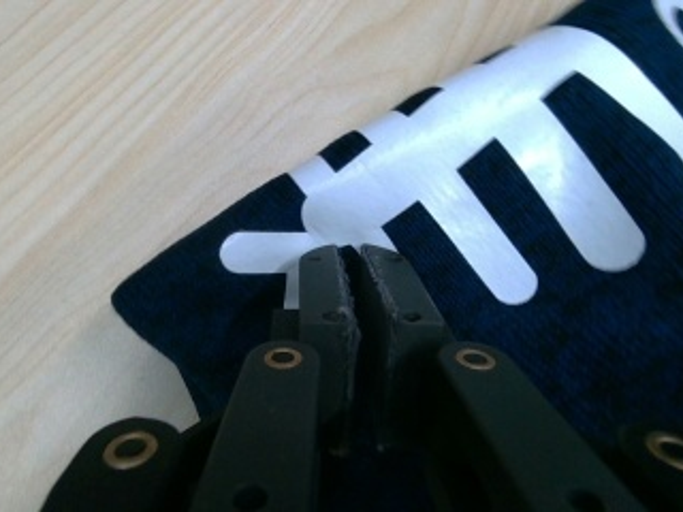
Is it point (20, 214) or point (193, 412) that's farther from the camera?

point (20, 214)

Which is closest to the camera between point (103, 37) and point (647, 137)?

point (647, 137)

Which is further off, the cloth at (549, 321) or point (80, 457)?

cloth at (549, 321)

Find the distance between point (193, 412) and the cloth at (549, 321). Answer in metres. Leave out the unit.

0.087

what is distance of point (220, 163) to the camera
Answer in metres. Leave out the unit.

0.145

